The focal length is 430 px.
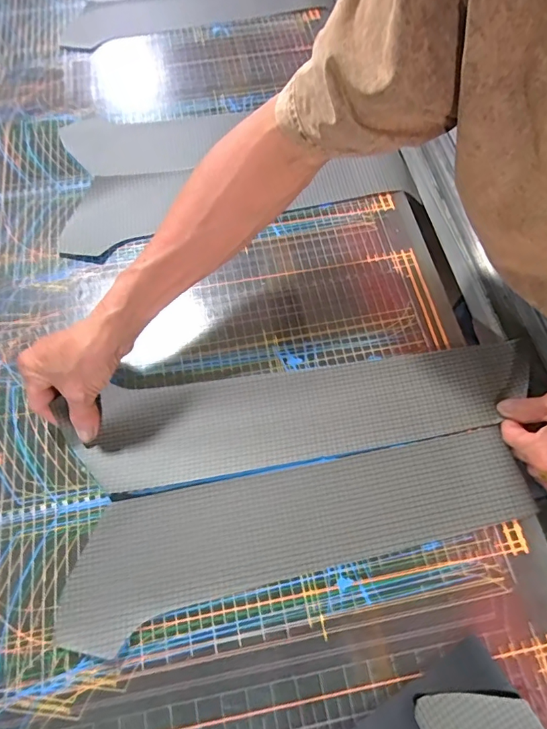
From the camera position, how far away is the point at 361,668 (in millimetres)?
339

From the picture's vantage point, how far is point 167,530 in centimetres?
37.7

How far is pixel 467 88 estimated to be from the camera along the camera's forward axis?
24.2 centimetres

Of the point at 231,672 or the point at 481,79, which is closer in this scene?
the point at 481,79

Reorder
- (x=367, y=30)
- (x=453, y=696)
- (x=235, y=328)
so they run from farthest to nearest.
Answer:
(x=235, y=328) > (x=453, y=696) > (x=367, y=30)

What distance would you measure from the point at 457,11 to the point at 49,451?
0.45 meters

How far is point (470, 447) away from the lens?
1.317ft

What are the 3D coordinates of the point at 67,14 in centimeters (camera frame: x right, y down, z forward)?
(-31.2, -53.1, 64.9)

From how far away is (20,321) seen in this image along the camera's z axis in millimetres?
461

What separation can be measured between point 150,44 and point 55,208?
0.31 metres

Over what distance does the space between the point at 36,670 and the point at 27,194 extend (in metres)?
0.50

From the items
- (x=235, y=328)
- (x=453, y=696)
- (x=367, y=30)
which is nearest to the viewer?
(x=367, y=30)

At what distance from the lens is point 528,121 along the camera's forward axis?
9.83 inches

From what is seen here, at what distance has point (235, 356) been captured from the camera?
1.445 ft

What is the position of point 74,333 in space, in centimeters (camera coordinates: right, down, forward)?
(-16.5, -2.6, 35.5)

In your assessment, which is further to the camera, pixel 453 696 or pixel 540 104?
pixel 453 696

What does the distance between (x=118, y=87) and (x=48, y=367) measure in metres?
0.45

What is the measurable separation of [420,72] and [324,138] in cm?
7.8

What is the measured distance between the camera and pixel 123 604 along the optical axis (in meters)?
0.35

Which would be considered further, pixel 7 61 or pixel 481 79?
pixel 7 61

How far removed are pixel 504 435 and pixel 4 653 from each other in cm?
46.1

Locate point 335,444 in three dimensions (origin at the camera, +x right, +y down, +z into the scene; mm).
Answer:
(58, 76, 404)

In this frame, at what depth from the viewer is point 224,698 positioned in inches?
12.89
